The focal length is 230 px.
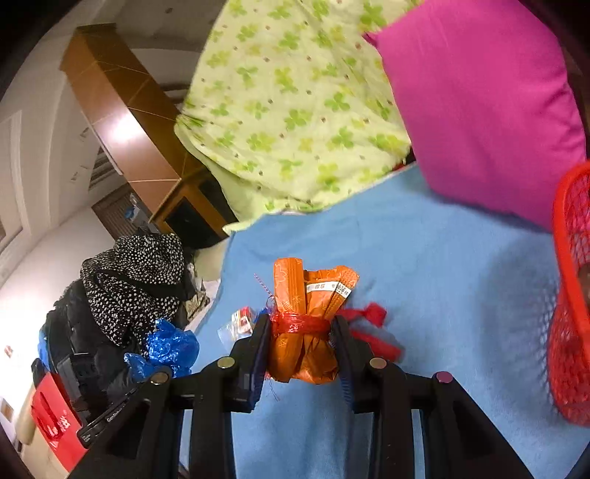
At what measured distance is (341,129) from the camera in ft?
2.536

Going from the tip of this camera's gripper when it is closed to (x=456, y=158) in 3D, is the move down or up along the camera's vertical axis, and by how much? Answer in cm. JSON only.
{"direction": "up", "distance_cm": 18.8}

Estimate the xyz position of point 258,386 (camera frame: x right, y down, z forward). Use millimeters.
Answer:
(-16, 51, 81)

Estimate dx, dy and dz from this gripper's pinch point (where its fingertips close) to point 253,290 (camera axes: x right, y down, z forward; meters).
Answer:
(-0.122, 0.046, 0.467)

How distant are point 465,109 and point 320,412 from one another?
419mm

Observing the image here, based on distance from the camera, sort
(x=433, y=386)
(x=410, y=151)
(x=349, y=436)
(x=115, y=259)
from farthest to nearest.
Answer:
(x=115, y=259) → (x=410, y=151) → (x=349, y=436) → (x=433, y=386)

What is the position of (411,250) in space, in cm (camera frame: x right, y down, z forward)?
(18.1, -1.5, 33.2)

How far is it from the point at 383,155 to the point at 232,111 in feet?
2.363

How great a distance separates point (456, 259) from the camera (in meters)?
0.264

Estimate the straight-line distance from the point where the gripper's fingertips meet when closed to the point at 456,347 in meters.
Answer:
0.185

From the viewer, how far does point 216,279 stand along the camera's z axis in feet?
2.838

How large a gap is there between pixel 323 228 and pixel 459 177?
1.241 feet

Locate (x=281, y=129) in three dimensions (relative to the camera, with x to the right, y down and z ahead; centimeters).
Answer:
(-7.3, -56.5, 86.8)

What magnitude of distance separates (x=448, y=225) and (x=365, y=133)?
23.17 inches

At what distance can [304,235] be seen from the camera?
64.4cm

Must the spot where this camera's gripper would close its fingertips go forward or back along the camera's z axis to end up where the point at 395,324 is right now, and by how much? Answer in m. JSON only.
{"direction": "forward", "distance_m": 0.131}

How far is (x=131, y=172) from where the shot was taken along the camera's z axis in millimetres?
979

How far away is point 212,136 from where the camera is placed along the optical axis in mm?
953

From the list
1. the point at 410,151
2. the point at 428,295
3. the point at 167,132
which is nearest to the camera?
the point at 428,295

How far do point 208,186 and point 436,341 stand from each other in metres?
1.180

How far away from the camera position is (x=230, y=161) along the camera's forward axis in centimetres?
93.6

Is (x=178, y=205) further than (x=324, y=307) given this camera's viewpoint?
Yes

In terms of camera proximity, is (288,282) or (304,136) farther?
(304,136)

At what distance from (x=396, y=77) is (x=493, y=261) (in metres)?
0.330

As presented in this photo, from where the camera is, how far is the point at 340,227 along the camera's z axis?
1.799 feet

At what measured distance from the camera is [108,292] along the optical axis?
1.935ft

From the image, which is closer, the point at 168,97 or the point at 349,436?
the point at 349,436
